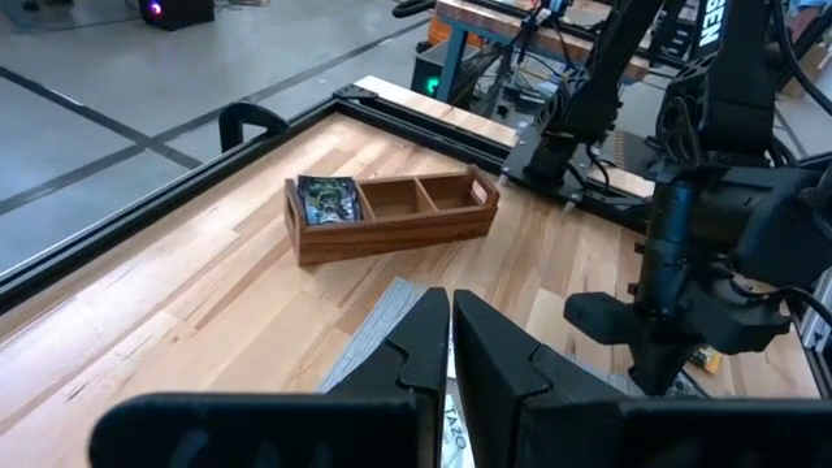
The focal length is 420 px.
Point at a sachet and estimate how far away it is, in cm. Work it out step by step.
Pixel: (325, 202)
Endpoints: (300, 201), (357, 196)
Span in pixels = √((357 - 300)² + (201 - 196)²) = 57 px
Real span ≈ 6.4 cm
Distance from the camera = focal length × real span / span in pixels = 420 × 6.4 / 57 = 47.2 cm
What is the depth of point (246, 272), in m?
0.435
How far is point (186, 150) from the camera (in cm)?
209.5
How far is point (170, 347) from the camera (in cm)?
36.0
